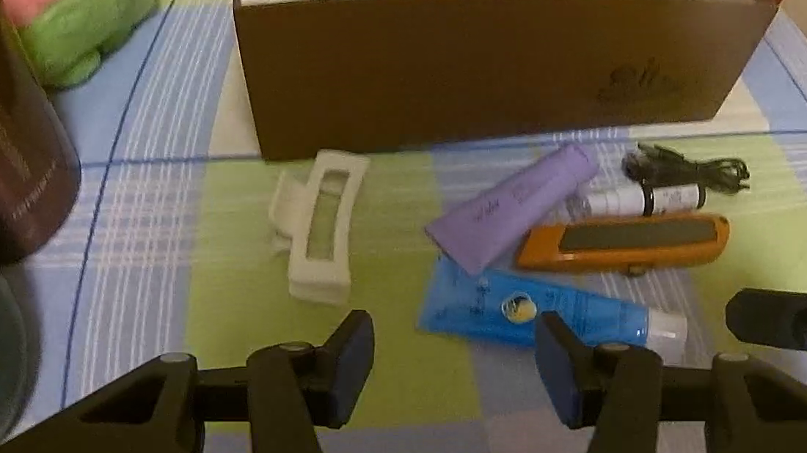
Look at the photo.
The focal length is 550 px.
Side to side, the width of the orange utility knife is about 3 cm.
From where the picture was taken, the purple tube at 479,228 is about 31 cm away.
